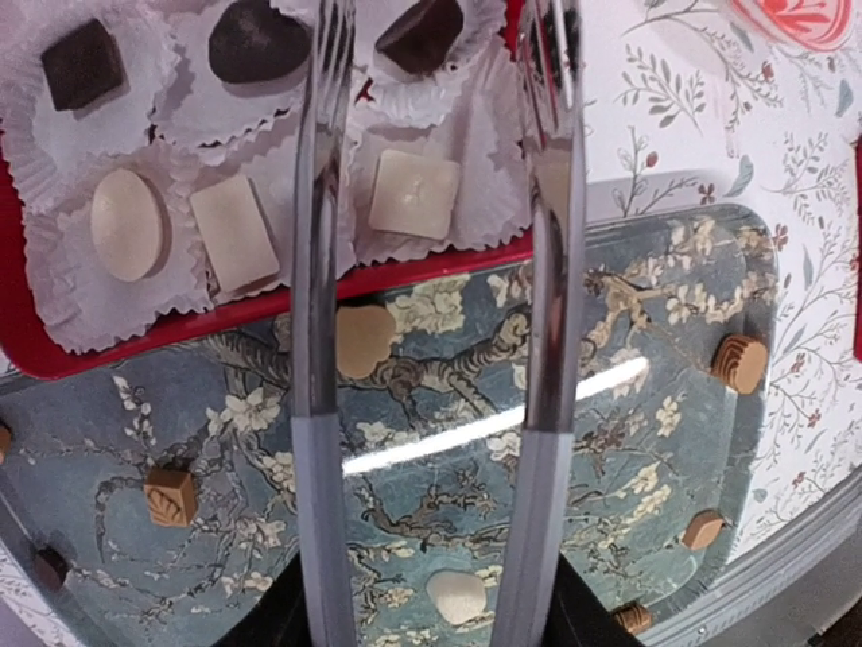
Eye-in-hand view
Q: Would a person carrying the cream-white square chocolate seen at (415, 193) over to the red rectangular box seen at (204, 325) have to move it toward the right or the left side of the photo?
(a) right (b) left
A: b
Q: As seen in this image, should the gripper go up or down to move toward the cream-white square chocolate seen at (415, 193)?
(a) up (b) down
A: a
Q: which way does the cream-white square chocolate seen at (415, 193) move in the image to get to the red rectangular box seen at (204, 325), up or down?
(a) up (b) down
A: b
